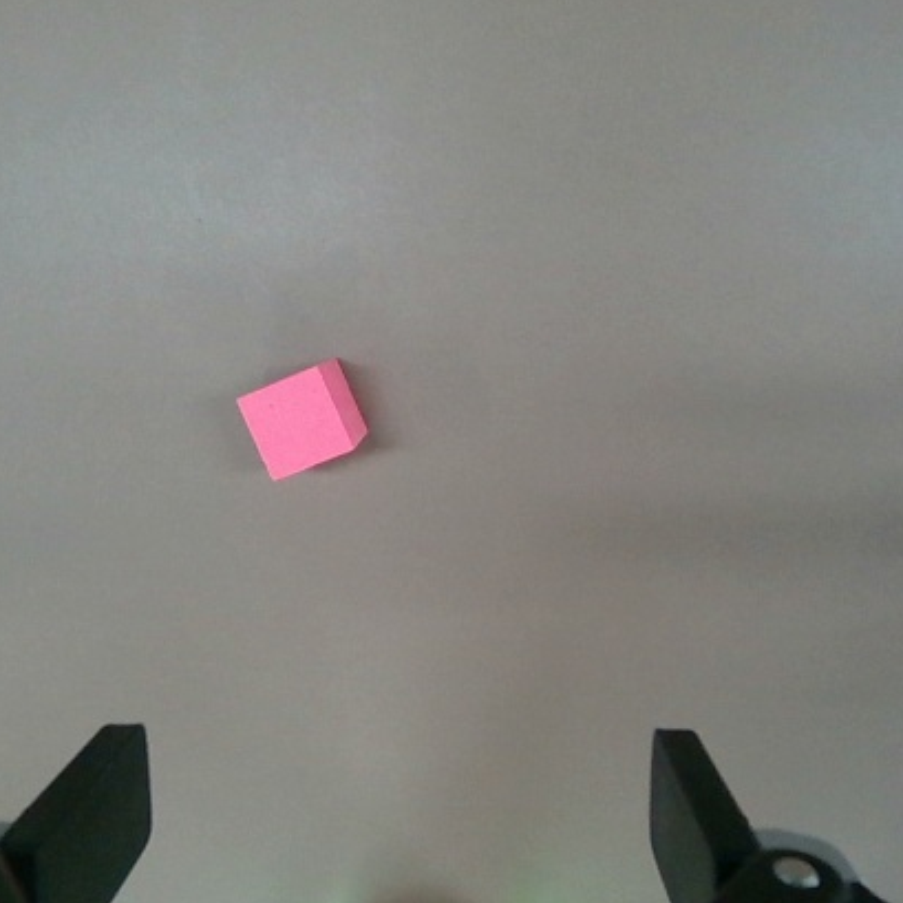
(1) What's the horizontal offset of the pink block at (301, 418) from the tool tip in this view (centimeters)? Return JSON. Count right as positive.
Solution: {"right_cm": -9.0}
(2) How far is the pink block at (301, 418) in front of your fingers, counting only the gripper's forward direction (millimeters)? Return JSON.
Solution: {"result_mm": 405}
